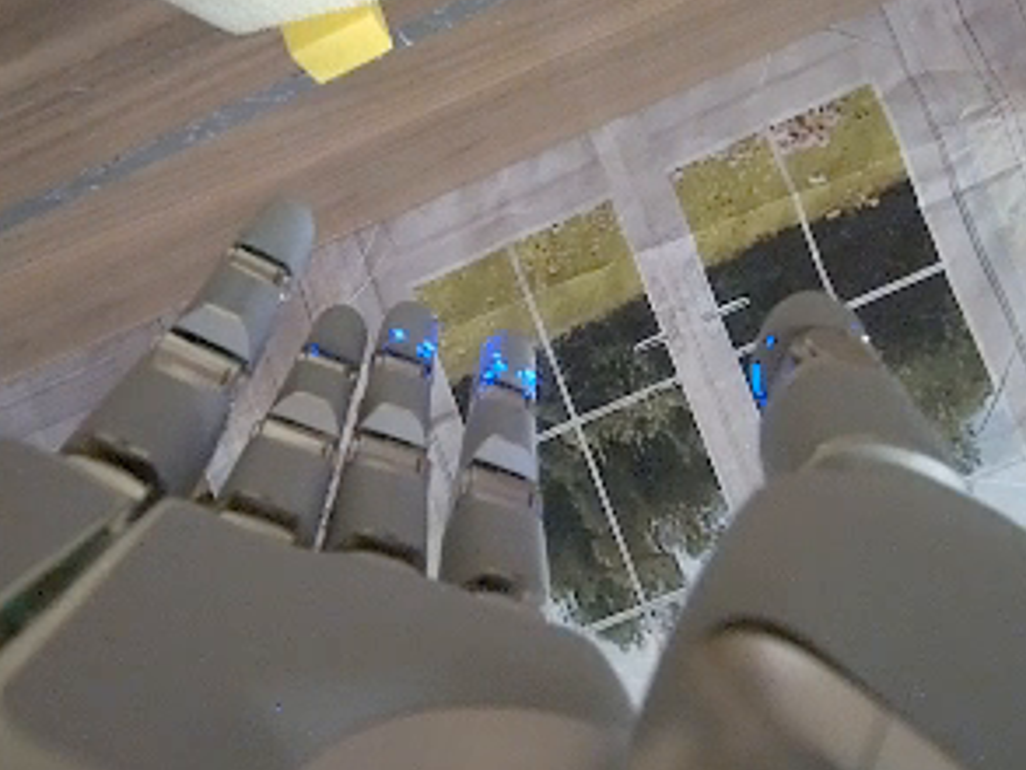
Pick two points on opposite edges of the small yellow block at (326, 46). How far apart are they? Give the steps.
True size ≈ 2.8 cm
Edges: (292, 56), (387, 29)
Size in the image = √((387 − 292)² + (56 − 29)²) = 99 px
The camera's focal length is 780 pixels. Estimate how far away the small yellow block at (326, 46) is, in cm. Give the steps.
Depth = focal length × true size ÷ size in the image = 780 × 2.8 ÷ 99 = 22.1 cm
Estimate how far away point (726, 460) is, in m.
0.536
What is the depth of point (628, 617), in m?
0.544
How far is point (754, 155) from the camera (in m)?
0.533
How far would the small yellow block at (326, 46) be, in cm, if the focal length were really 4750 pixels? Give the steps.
Depth = focal length × true size ÷ size in the image = 4750 × 2.8 ÷ 99 = 134.3 cm
